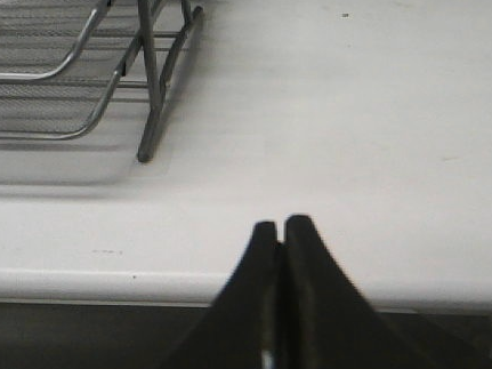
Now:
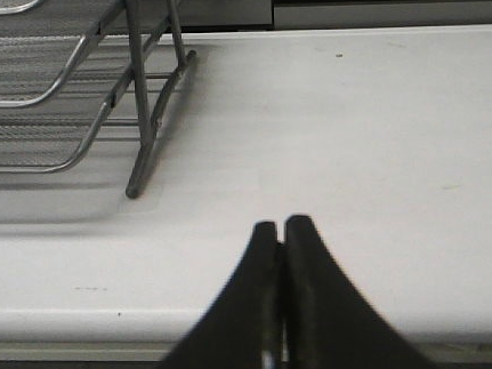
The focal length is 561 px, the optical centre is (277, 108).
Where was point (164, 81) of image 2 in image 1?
[172, 40]
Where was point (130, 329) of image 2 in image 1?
[145, 291]
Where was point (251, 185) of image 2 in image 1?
[257, 152]
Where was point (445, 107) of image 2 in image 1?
[448, 74]
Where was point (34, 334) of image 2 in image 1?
[56, 293]
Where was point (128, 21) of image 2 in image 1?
out of view
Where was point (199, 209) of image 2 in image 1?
[207, 175]
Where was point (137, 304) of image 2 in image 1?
[151, 268]
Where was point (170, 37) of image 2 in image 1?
out of view
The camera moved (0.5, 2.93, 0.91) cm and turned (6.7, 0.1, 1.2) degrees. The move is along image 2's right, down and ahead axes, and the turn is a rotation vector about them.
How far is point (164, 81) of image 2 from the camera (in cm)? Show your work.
Match in image 1: (172, 40)
Lens distortion: small
Without the rotation = (172, 40) rotated by (-6.7, -0.1, -1.2) degrees = (171, 108)
Disparity in y = 108 - 81 = 27 px
Pixels from centre = 108 - 108 = 0 px
Depth = (focal length · move down - pixels from centre · move ahead) / disparity = (561 · 2.93 - 0 · 0.91) / 27 = (1643.73 - 0) / 27 = 1643.73 / 27 = 60.9 cm
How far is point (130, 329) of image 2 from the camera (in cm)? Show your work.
Match in image 1: (145, 291)
Lens distortion: small
Without the rotation = (145, 291) rotated by (-6.7, -0.1, -1.2) degrees = (142, 370)
Disparity in y = 370 - 329 = 41 px
Pixels from centre = 370 - 108 = 262 px
Depth = (focal length · move down - pixels from centre · move ahead) / disparity = (561 · 2.93 - 262 · 0.91) / 41 = (1643.73 - 238.42) / 41 = 1405.31 / 41 = 34.3 cm
